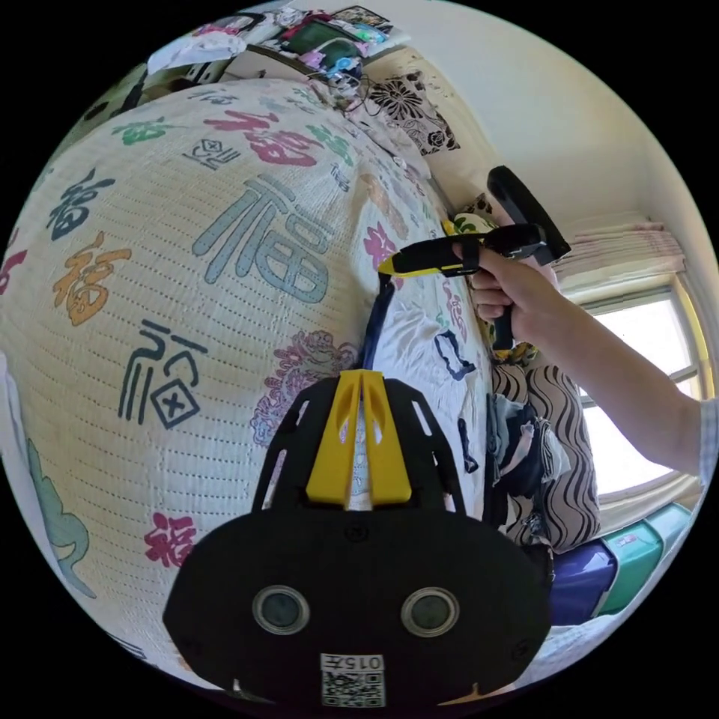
**Of the spot at pixel <198, 453> and the spot at pixel <447, 205>, which lies nearer to the camera? Format: JSON**
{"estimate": "spot at pixel <198, 453>"}

**Of the spot at pixel <523, 359> and the spot at pixel <437, 330>, which lies nearer to the camera? Format: JSON**
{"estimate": "spot at pixel <437, 330>"}

**Of the spot at pixel <400, 440> and the spot at pixel <529, 350>, which lies nearer to the camera? Format: JSON**
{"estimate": "spot at pixel <400, 440>"}

**Find the depth of the spot at pixel <372, 278>. (in centimeters) No need to be exact. Format: JSON**
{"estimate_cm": 32}

**From the spot at pixel <198, 453>, how far is the spot at pixel <523, 359> in centimeters? No need to be exact. Format: JSON**
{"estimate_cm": 160}

